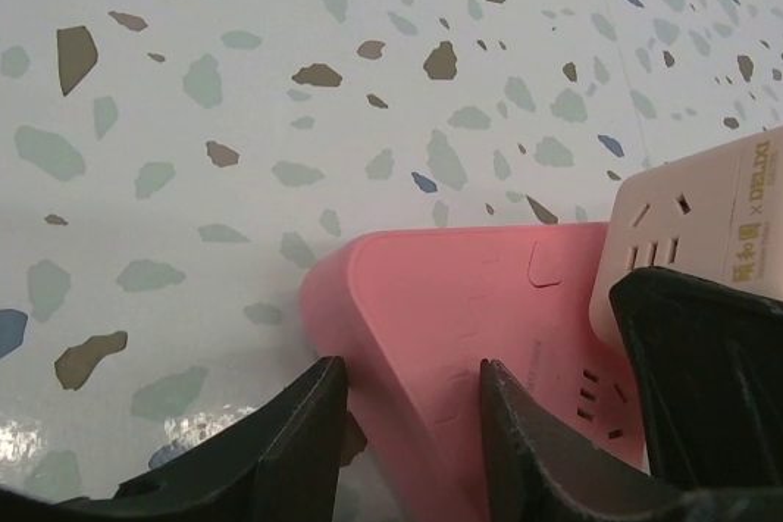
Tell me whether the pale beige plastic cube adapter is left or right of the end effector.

right

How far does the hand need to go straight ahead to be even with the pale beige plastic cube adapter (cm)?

1.7 cm

